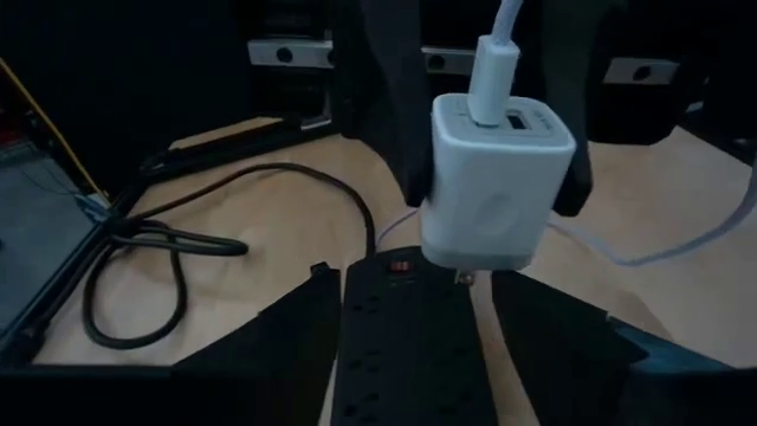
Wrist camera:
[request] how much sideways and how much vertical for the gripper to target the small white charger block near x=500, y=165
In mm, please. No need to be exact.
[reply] Move 17 mm right and 37 mm up.
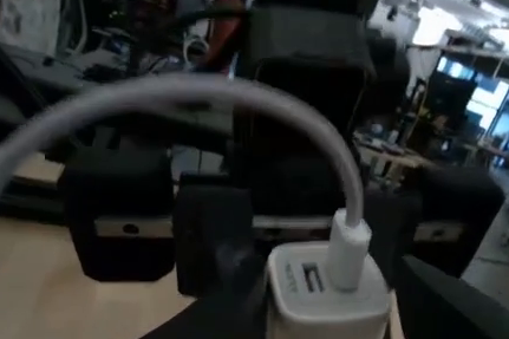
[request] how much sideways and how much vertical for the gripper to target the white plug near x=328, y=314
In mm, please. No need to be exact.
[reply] Move 1 mm left and 5 mm down.
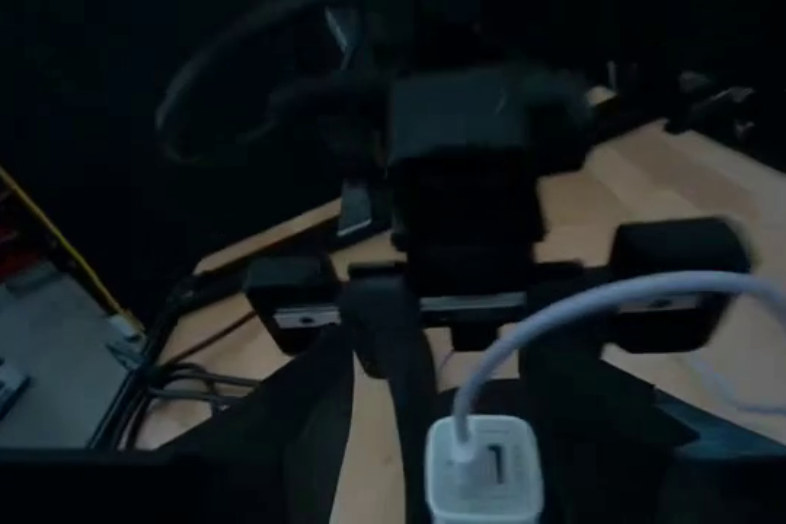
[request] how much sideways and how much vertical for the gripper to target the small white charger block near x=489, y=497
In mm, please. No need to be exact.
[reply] Move 18 mm right and 51 mm down.
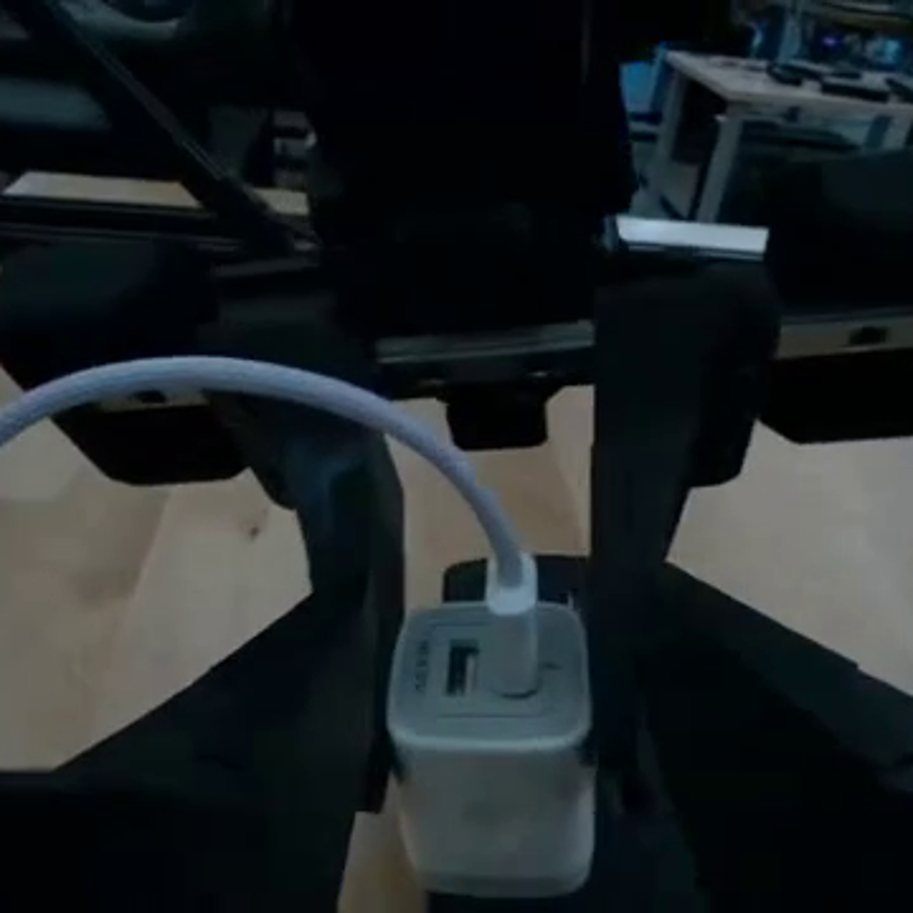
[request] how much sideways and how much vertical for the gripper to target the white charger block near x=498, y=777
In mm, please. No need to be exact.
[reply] Move 1 mm right and 27 mm down.
